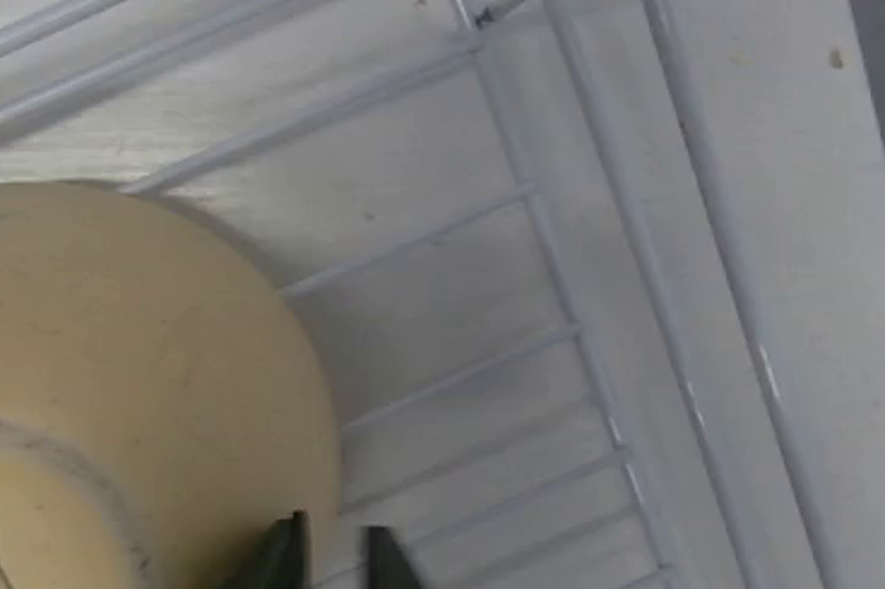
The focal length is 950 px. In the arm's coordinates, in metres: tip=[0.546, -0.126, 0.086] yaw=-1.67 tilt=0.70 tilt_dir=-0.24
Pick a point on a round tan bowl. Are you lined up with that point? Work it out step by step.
Round tan bowl: pixel (20, 426)
Spot straight below the gripper: (323, 516)
Gap right in the picture ~ -0.041 m
Gap up in the picture ~ 0.024 m
Picture right, in the arm's axes = (cos(yaw), sin(yaw)) = (cos(-1.67), sin(-1.67)) = (-0.099, -0.995)
Picture up, in the arm's axes = (-sin(yaw), cos(yaw)) = (0.995, -0.099)
Move = gap right * picture right + gap up * picture up = -0.041 * (-0.099, -0.995) + 0.024 * (0.995, -0.099) = (0.028, 0.038) m
Goal = tip + move = (0.546, -0.126) + (0.028, 0.038) = (0.574, -0.088) m
Distance to move = sqrt(0.028**2 + 0.038**2) = 0.047 m
Lined up (within 0.02 m)? 0.047 >= 0.02, so no
